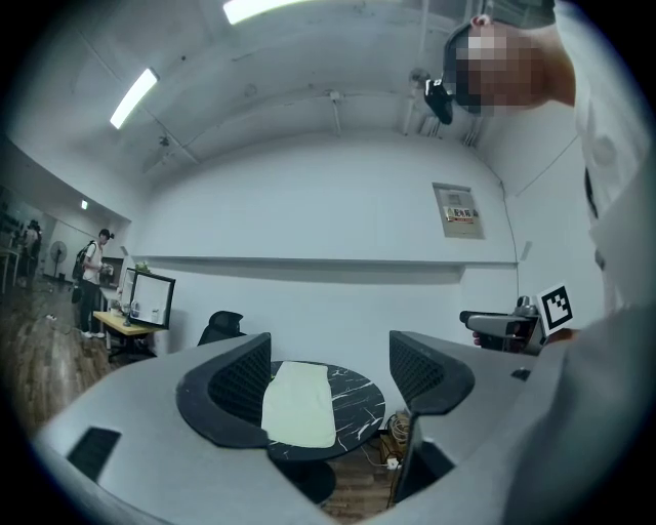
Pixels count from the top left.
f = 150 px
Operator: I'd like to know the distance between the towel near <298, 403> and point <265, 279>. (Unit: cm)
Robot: about 103 cm
